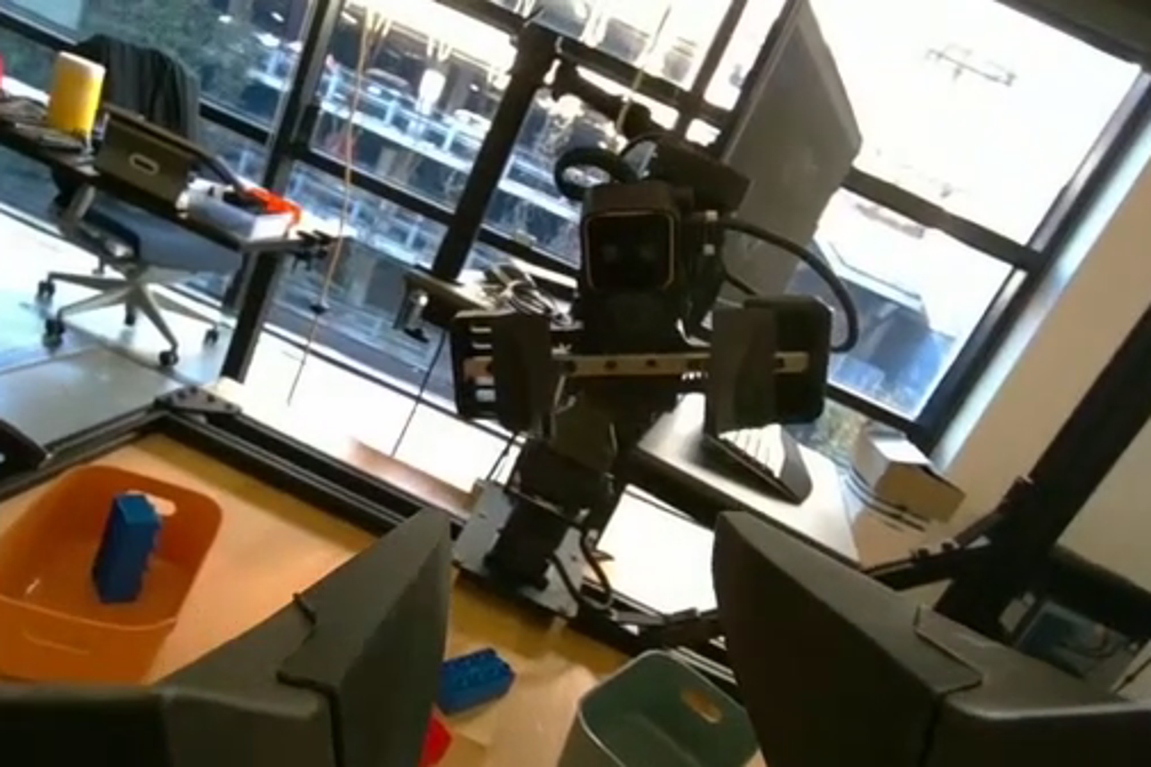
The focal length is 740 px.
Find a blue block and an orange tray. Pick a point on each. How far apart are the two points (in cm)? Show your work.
Blue block: pixel (131, 533), depth ≈ 47.6 cm
Orange tray: pixel (60, 638), depth ≈ 38.7 cm
Offset in the image plane ≈ 4.3 cm
Depth offset = 47.6 - 38.7 = 8.9 cm
Straight-line distance = √(offset in the image plane² + depth offset²) = √(4.3² + 8.9²) = 9.9 cm
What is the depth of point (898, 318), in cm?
335.7
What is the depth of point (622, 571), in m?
0.84
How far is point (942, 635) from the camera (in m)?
0.07
